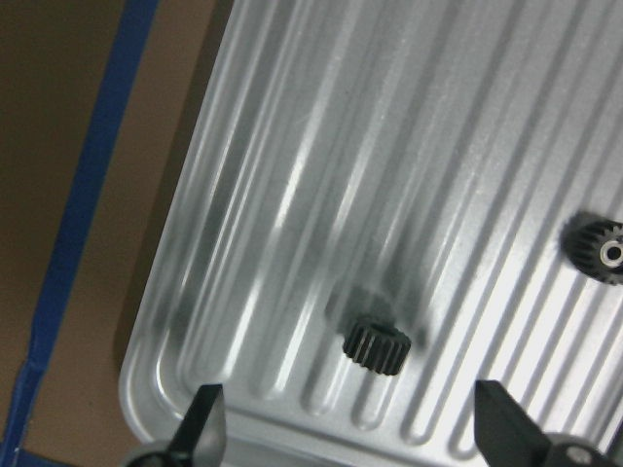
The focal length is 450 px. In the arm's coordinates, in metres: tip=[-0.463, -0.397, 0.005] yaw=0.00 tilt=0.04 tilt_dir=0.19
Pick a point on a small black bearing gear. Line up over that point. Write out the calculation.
Small black bearing gear: pixel (594, 247)
Going straight down, the gripper lands at: (343, 384)
Error right in the image ≈ 0.084 m
Error up in the image ≈ 0.051 m
Image right, in the arm's axes = (cos(yaw), sin(yaw)) = (cos(0.00), sin(0.00)) = (1.000, 0.000)
Image up, in the arm's axes = (-sin(yaw), cos(yaw)) = (0.000, 1.000)
Move = error right × image right + error up × image up = 0.084 × (1.000, 0.000) + 0.051 × (0.000, 1.000) = (0.084, 0.051) m
Target = tip + move = (-0.463, -0.397) + (0.084, 0.051) = (-0.379, -0.346) m
Length of the move = √(0.084² + 0.051²) = 0.098 m
Already lined up (within 0.02 m)? 0.098 ≥ 0.02, so no
